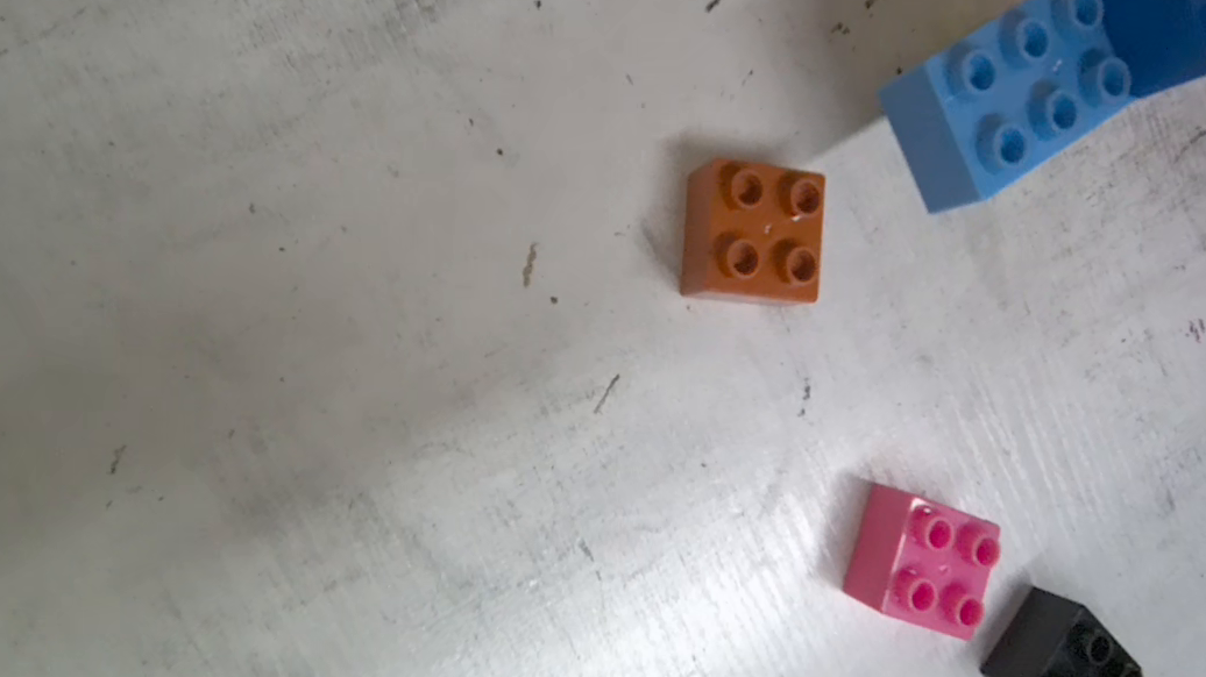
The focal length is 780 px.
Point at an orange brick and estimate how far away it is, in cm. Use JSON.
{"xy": [753, 206], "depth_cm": 19.1}
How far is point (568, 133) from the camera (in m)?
0.202
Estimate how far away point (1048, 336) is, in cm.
24.6
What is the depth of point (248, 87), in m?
0.180
